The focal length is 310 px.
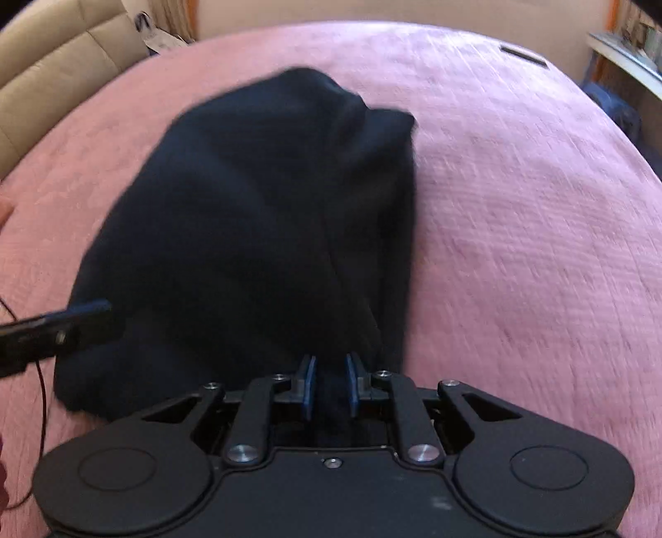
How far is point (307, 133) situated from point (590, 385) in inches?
10.40

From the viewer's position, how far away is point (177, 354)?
14.0cm

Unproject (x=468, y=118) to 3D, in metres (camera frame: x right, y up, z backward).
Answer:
(0.187, 0.238, -0.354)

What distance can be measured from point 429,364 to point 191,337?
0.141 metres

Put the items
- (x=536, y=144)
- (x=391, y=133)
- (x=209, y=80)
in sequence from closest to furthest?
1. (x=391, y=133)
2. (x=536, y=144)
3. (x=209, y=80)

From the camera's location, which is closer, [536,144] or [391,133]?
[391,133]

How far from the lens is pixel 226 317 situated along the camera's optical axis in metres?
0.144

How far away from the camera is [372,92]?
40.4 centimetres

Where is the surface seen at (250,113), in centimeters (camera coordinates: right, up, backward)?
(-5.8, 12.0, -18.2)

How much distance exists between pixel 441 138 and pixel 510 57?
0.688 metres

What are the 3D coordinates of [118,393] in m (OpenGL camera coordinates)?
(-0.120, -0.058, -0.132)

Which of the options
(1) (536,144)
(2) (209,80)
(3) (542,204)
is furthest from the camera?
(2) (209,80)

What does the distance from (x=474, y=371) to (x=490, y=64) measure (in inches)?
29.27

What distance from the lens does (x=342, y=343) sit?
0.148m

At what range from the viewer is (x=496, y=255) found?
0.226 m

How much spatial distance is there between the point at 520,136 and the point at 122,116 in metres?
0.811

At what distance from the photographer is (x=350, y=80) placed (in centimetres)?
44.2

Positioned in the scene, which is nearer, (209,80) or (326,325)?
(326,325)

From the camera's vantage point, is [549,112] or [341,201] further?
[549,112]

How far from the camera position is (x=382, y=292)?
173 mm

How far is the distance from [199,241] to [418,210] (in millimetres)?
185

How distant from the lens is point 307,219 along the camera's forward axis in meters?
0.157

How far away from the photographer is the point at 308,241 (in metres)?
0.154
